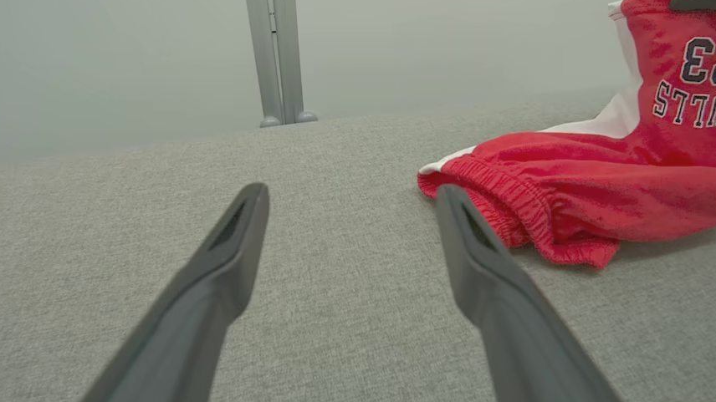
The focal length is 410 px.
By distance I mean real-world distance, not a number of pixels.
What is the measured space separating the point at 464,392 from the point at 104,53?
2.245ft

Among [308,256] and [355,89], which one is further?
[355,89]

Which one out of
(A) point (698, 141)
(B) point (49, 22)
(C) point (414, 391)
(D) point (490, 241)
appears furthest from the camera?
(B) point (49, 22)

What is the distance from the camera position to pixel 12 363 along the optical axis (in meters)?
0.194

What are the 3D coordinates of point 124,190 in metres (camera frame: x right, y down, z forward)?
(-0.187, -0.009, 0.315)

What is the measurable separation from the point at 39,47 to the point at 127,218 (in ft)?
1.615

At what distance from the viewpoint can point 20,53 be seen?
0.565m

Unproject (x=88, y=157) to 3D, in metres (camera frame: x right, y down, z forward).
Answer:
(-0.256, -0.041, 0.369)

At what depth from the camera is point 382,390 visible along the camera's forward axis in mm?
187

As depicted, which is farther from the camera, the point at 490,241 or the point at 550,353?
the point at 490,241

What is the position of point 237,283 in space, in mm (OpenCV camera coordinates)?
(-24, 17, 82)

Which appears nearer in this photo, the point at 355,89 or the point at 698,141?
the point at 698,141

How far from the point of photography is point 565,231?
23.6cm

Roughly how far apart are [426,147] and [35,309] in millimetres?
302

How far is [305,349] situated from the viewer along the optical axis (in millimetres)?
201

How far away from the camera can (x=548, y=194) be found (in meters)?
0.229

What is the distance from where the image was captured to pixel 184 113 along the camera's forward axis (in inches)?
27.15

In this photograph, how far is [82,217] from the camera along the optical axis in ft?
0.939

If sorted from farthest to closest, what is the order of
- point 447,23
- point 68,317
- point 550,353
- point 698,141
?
point 447,23, point 698,141, point 68,317, point 550,353

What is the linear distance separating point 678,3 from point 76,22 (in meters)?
0.719

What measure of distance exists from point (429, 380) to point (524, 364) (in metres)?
0.136

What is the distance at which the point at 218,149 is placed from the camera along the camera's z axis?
375 millimetres

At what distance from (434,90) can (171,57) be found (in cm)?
48.8
